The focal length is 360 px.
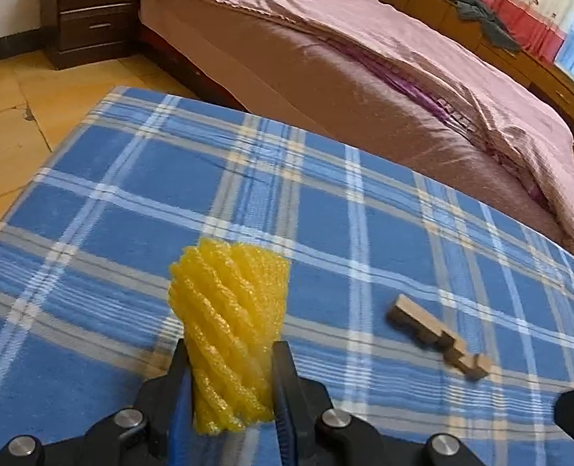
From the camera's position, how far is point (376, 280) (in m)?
0.20

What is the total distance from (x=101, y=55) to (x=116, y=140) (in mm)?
1545

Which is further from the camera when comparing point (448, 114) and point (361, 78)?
point (361, 78)

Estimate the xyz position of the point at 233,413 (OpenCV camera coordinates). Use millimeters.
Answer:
(-14, 51, 92)

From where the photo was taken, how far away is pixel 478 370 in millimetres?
177

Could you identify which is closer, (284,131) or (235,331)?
(235,331)

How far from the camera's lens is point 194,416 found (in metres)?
0.09

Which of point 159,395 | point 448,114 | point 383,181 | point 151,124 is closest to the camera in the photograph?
point 159,395

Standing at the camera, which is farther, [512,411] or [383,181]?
[383,181]

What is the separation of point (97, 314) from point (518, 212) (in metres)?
0.84

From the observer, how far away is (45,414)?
3.94 inches

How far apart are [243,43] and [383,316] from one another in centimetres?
108.9

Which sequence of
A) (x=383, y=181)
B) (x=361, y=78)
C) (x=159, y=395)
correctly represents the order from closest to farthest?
(x=159, y=395)
(x=383, y=181)
(x=361, y=78)

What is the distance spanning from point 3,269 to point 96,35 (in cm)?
160.1

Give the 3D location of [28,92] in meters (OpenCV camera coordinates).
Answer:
(-1.005, -0.594, 1.091)

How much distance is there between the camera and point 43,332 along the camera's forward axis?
12.1 cm

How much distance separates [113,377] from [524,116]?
1.41 metres

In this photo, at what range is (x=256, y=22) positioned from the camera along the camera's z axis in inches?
38.75

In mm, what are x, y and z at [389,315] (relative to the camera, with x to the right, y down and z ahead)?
(57, 44, 189)

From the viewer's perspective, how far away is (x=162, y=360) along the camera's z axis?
134mm

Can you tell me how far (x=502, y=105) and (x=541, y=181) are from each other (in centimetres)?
45.1

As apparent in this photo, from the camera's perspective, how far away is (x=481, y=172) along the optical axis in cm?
74.0

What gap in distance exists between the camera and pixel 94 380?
0.385 ft
